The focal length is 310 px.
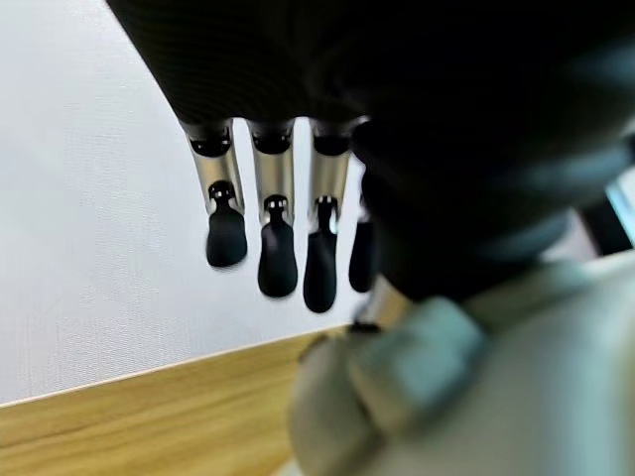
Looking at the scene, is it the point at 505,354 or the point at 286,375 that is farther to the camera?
the point at 286,375

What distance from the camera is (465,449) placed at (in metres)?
0.064

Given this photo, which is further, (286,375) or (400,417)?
(286,375)

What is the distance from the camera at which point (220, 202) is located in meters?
0.151

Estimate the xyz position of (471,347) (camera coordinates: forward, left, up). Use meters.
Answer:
(0.067, -0.032, -0.020)

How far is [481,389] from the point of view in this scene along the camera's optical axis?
6.8 centimetres

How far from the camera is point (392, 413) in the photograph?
0.072m

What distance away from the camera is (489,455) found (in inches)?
2.43

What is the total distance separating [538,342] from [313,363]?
46 mm

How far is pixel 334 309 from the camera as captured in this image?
179 mm

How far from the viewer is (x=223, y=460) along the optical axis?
0.141 metres

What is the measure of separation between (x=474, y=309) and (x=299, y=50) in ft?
0.168

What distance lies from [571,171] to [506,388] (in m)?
0.048

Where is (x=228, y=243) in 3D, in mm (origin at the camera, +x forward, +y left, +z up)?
(152, 47, 6)

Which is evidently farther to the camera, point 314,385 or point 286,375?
point 286,375

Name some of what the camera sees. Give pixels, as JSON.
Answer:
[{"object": "slipper", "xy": [446, 398]}]

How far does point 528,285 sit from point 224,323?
0.144m

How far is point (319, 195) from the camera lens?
13.1 cm
